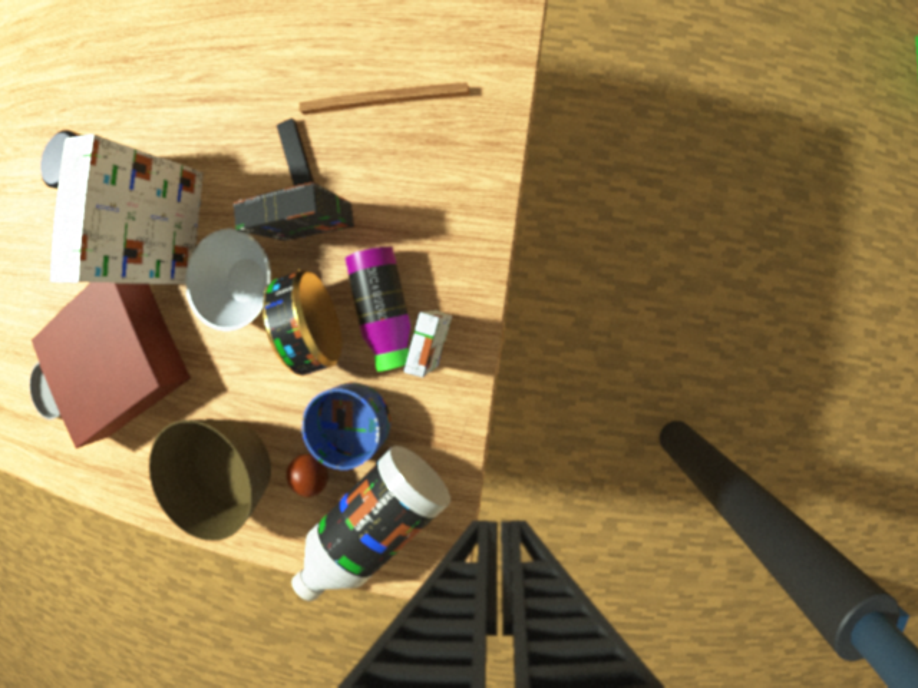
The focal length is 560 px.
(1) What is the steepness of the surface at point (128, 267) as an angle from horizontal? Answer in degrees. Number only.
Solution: 90
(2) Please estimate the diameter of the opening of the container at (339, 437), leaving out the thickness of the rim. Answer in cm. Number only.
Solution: 6.6
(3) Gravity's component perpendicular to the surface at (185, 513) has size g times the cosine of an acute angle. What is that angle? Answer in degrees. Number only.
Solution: 80
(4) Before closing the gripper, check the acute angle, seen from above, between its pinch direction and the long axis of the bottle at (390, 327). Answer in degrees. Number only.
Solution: 78
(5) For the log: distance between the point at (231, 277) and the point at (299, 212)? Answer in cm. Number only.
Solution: 14.8
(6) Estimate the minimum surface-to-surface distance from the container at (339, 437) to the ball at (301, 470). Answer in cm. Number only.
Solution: 1.2
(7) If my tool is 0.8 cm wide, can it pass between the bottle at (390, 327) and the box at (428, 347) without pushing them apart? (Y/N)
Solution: N
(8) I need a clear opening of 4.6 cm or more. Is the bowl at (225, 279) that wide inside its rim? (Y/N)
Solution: Y
